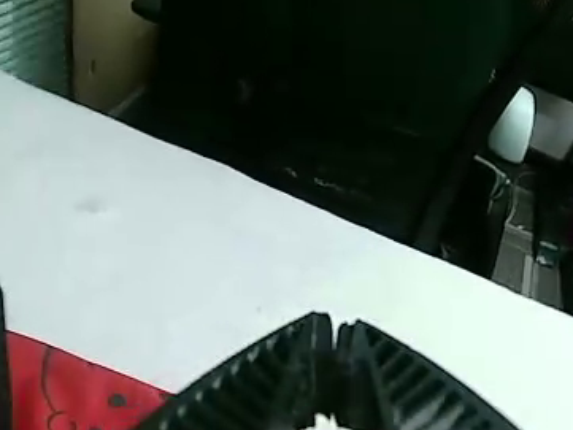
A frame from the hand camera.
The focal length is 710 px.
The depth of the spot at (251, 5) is 36 inches.
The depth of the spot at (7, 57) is 47 inches.
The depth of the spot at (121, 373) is 18 inches.
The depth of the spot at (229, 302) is 21 inches.
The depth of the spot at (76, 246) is 21 inches.
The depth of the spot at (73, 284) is 20 inches.
